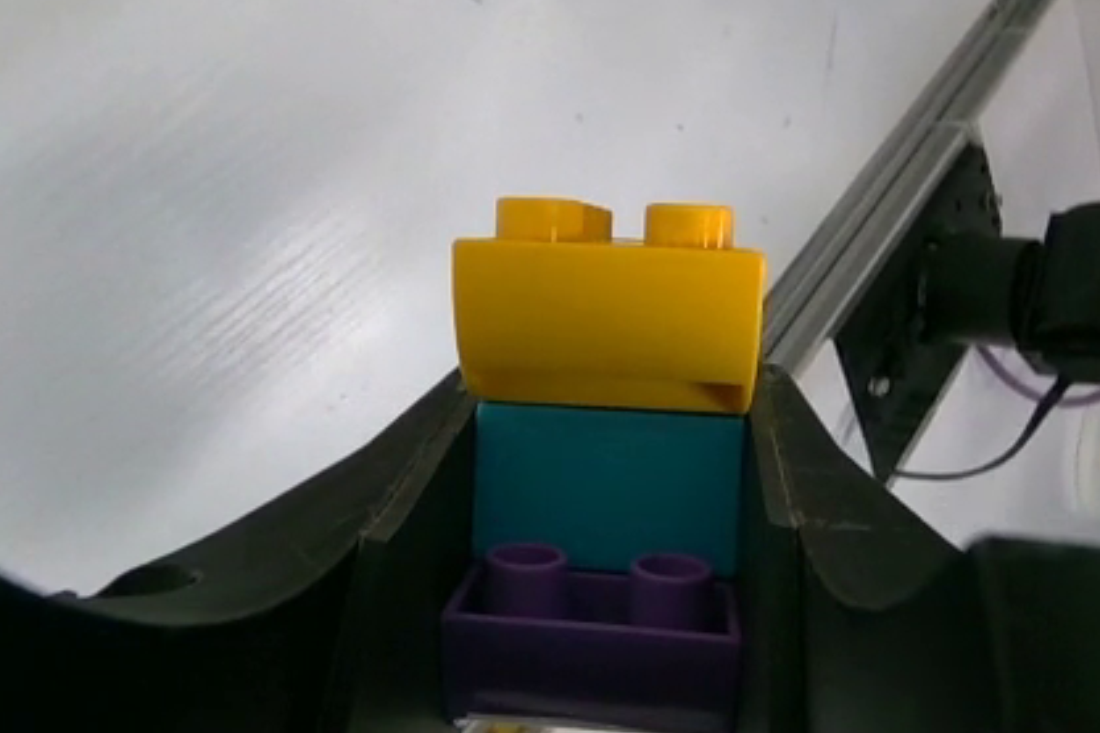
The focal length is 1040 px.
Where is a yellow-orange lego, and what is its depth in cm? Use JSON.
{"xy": [576, 315], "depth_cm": 11.7}
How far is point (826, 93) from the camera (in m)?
0.520
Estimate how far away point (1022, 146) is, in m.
0.694
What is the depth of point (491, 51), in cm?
35.4
